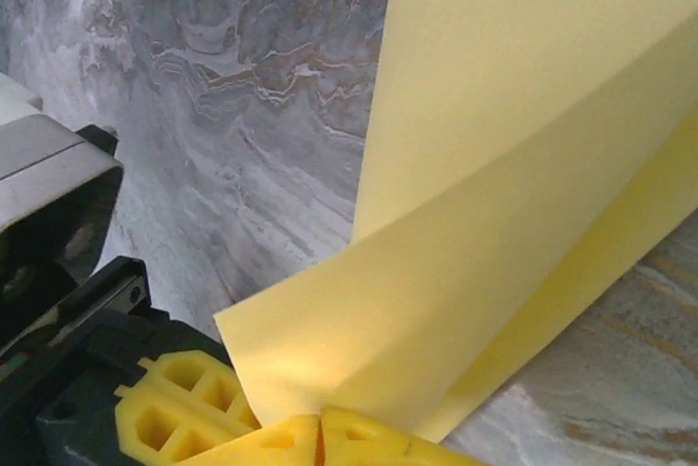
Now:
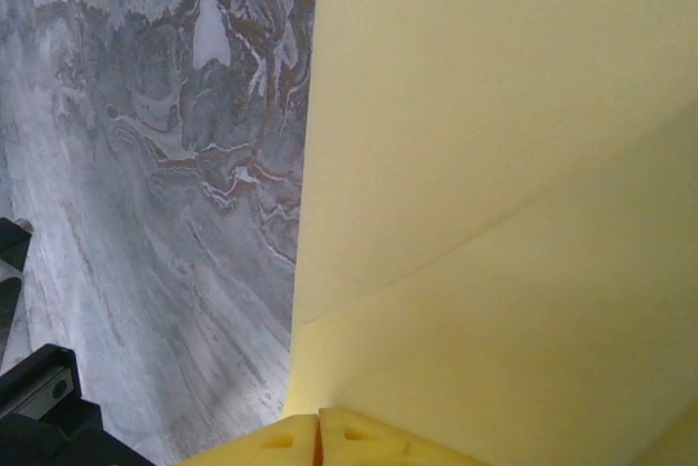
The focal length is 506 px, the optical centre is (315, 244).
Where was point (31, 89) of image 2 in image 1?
[53, 50]
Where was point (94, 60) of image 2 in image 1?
[140, 4]
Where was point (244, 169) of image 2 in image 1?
[305, 66]
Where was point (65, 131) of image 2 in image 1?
[94, 80]
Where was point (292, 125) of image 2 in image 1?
[357, 16]
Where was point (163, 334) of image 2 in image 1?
[199, 246]
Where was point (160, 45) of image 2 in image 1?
out of view
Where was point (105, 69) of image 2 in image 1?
[152, 10]
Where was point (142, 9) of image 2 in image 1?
out of view
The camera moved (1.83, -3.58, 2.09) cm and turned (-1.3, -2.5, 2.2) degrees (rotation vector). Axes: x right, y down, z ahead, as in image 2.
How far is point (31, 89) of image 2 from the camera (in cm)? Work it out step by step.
Match in image 1: (53, 50)
Lens distortion: small
Without the rotation = (53, 50) rotated by (1.3, 2.5, -2.2) degrees = (71, 51)
Parallax in x = 71 - 31 = 40 px
Pixels from centre = 71 - 315 = -244 px
Depth = (focal length * move right - pixels from centre * move ahead) / parallax = (506 * 1.83 - (-244) * 2.09) / 40 = (925.98 - (-509.96)) / 40 = 1435.94 / 40 = 35.9 cm
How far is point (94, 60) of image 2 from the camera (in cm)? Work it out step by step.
Match in image 1: (140, 4)
Lens distortion: small
Without the rotation = (140, 4) rotated by (1.3, 2.5, -2.2) degrees = (153, 0)
Parallax in y = 0 - 60 = -60 px
Pixels from centre = 0 - 244 = -244 px
Depth = (focal length * move down - pixels from centre * move ahead) / parallax = (506 * (-3.58) - (-244) * 2.09) / (-60) = (-1811.48 - (-509.96)) / (-60) = -1301.52 / (-60) = 21.7 cm
